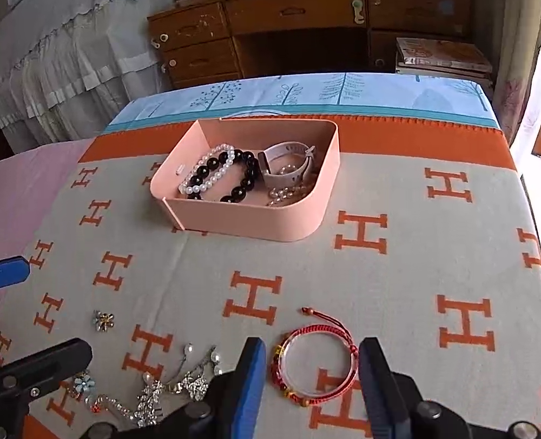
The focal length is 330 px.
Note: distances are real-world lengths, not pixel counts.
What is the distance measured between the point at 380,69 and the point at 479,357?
1.082 m

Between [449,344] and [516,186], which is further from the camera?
[516,186]

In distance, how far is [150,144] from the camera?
1.593 feet

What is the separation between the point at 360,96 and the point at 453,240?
0.270 m

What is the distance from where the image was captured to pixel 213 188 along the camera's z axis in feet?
1.215

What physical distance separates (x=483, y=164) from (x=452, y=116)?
100 millimetres

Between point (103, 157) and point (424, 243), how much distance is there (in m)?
0.505

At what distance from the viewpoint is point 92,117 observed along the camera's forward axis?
1468 mm

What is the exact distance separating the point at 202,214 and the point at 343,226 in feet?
0.431

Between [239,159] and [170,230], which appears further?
[239,159]

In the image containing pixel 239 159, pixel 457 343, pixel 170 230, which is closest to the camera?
pixel 457 343

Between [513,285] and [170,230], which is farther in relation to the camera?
[170,230]

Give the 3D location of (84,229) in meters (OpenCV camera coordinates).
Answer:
(-0.253, 0.006, 0.398)

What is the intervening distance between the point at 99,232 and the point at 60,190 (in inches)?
7.66

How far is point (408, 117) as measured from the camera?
15.31 inches

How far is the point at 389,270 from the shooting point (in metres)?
0.257

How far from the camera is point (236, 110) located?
1.599 feet

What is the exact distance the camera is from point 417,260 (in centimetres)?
25.6

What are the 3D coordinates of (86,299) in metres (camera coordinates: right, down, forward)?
(-0.206, 0.081, 0.319)

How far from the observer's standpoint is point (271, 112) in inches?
18.02

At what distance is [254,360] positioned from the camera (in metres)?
0.100

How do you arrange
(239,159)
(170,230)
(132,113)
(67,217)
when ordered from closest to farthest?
(170,230)
(239,159)
(67,217)
(132,113)

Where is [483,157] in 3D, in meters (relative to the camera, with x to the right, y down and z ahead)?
(0.237, -0.079, 0.315)
